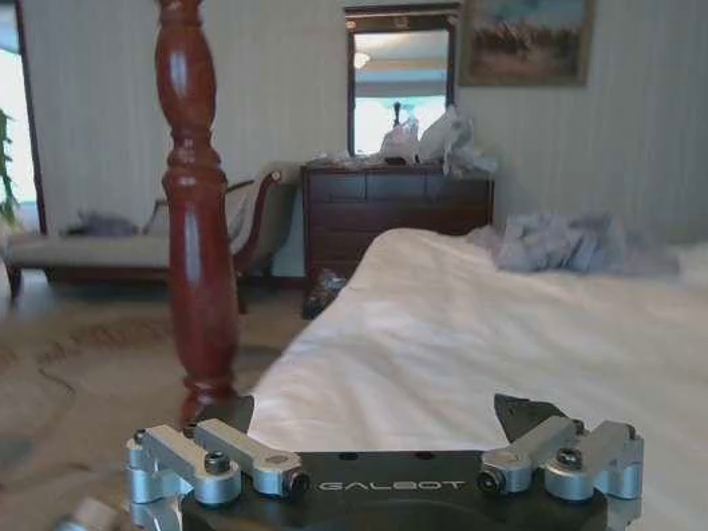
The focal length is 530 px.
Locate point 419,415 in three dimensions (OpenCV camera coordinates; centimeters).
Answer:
(5.6, 12.9, 45.1)

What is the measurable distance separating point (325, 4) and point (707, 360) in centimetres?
346.7

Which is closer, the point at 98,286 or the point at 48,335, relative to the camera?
the point at 48,335

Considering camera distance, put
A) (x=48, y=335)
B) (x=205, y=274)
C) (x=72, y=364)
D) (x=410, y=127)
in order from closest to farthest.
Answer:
(x=205, y=274) < (x=72, y=364) < (x=48, y=335) < (x=410, y=127)

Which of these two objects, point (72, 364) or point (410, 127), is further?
point (410, 127)

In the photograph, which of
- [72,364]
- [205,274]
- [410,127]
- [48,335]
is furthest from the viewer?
[410,127]

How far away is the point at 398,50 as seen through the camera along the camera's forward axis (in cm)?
345.2

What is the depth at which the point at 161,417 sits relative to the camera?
1790 mm

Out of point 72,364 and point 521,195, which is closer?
point 72,364

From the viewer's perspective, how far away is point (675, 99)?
3340 millimetres

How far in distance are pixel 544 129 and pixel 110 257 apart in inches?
112.11

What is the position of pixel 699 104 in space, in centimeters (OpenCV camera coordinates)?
(215.0, -100.0, 332.8)

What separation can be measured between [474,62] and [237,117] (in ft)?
5.329

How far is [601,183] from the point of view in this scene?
3.477 meters

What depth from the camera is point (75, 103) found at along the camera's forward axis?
3.813 m

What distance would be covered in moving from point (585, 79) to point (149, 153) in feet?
9.815

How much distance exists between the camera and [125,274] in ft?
10.481

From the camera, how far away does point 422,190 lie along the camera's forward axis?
3145 millimetres

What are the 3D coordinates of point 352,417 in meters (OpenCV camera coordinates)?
(-0.001, 0.128, 0.438)

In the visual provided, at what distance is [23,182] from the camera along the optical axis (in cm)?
487.1

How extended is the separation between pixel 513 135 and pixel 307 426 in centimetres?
340.2

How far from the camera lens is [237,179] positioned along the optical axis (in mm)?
3758

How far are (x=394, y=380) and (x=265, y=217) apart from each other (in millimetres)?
2654
